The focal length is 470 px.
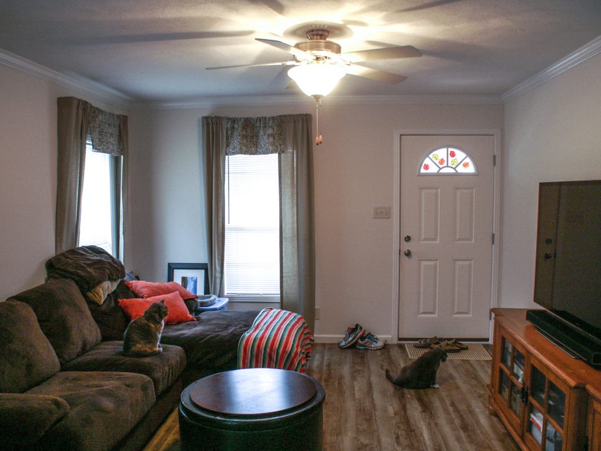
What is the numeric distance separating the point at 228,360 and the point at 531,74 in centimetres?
315

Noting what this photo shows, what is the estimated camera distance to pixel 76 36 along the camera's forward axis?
2.74 metres

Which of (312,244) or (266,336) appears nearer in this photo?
(266,336)

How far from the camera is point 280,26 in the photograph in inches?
103

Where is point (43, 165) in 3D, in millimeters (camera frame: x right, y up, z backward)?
(-1883, 441, -3433)

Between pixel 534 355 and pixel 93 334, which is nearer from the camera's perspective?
pixel 534 355

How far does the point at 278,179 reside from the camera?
4658mm

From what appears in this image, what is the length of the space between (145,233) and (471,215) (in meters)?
3.29

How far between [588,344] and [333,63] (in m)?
2.06

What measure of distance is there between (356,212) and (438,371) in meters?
1.64

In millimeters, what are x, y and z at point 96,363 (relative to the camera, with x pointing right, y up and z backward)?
(-1263, -851, -2904)

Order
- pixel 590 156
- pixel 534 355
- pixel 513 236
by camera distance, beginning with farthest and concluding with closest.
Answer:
pixel 513 236, pixel 590 156, pixel 534 355

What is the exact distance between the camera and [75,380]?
8.65 ft

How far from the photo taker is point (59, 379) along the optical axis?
2.65 metres

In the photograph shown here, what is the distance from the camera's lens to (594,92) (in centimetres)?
300

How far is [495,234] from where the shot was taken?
4614 millimetres

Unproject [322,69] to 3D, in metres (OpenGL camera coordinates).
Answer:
(0.11, 0.80, -2.42)

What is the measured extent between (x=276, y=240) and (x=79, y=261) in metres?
1.88

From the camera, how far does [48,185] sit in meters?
3.48

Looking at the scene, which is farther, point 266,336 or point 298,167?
point 298,167

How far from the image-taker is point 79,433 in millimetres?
2118

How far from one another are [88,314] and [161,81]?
193 cm

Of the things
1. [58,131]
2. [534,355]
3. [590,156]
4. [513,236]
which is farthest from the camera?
[513,236]
